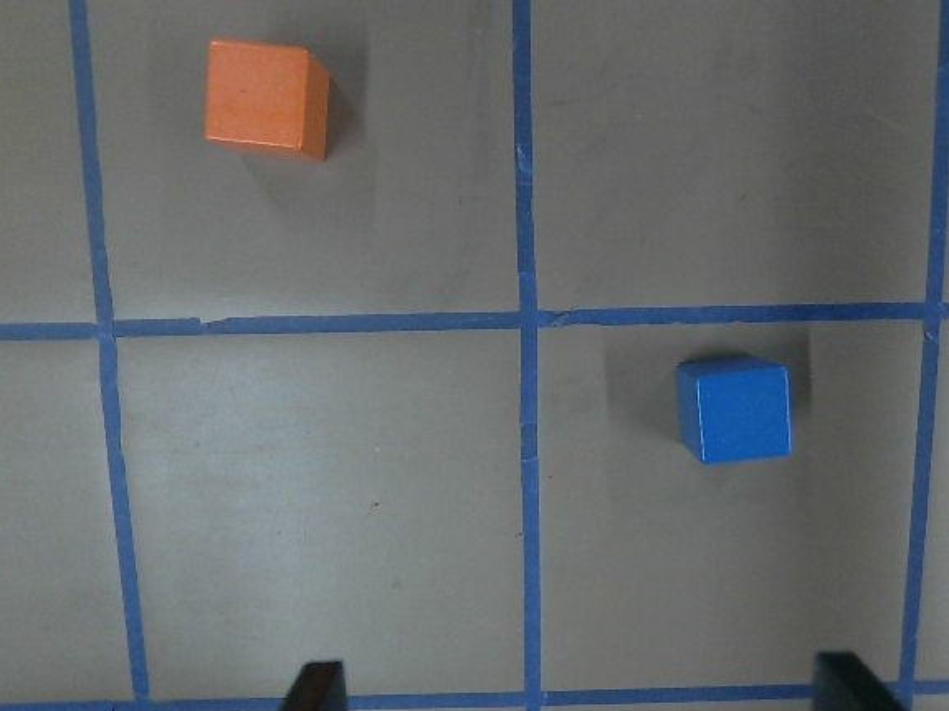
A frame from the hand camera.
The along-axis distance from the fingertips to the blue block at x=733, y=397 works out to 9.8 in.
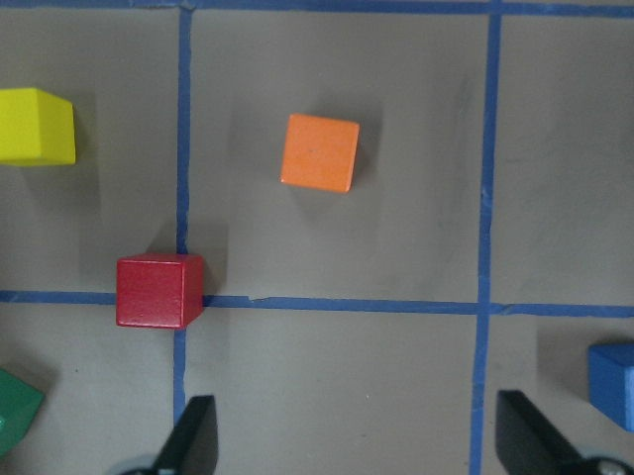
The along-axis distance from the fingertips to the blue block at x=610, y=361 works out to 7.0 in.
